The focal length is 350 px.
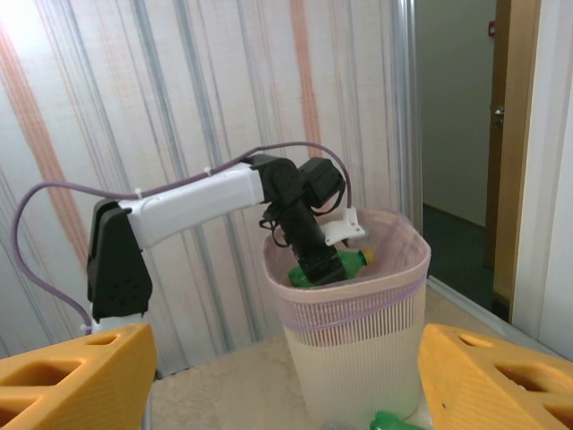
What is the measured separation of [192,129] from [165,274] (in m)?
0.320

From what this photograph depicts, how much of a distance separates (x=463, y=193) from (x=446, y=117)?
24.79 inches

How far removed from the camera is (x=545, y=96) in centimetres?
62.2

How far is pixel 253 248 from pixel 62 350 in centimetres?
75.5

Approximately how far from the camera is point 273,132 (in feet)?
2.513

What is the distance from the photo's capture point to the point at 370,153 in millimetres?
861

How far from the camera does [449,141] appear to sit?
2835 mm

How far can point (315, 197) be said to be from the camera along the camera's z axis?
0.555m

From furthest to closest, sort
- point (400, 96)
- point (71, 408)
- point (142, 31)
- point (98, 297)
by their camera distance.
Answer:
point (400, 96)
point (142, 31)
point (98, 297)
point (71, 408)

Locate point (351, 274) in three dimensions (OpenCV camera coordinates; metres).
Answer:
(0.118, 0.109, 0.623)

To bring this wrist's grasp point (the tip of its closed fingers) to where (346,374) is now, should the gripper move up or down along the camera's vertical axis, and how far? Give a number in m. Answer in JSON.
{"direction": "down", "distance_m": 0.204}

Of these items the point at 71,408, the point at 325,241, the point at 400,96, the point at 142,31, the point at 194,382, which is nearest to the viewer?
the point at 71,408

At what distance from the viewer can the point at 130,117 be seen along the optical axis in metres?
0.663

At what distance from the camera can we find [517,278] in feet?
2.572

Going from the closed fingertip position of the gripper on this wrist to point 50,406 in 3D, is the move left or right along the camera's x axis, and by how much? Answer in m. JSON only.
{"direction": "left", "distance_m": 0.039}

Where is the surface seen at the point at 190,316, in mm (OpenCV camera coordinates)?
(-220, 243, 823)

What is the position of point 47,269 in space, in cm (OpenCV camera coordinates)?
(-46.9, 11.1, 69.1)

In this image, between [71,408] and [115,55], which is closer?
[71,408]

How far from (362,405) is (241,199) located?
376 mm

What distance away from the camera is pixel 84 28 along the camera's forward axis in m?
0.598

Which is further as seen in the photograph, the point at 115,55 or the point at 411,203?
the point at 411,203

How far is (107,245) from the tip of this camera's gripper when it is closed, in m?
0.353

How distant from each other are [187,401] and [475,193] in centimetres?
269.7

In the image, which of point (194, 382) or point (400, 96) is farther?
point (400, 96)

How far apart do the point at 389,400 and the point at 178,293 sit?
486 mm

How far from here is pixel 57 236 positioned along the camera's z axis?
2.233 ft

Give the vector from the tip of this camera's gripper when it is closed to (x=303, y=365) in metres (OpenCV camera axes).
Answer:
(0.027, 0.196, 0.437)
